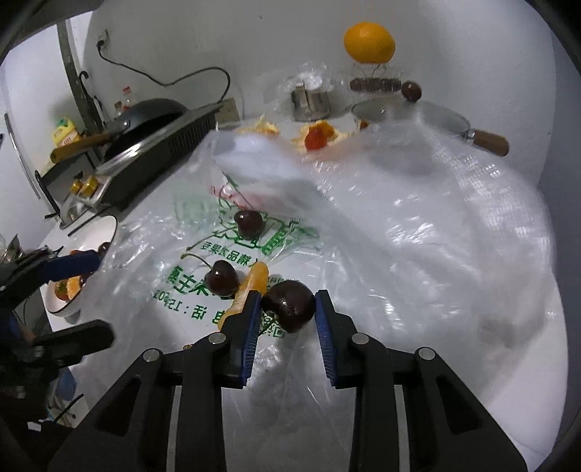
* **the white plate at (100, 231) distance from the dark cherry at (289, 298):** 37 cm
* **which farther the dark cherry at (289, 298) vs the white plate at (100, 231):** the white plate
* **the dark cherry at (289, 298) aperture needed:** 3 cm
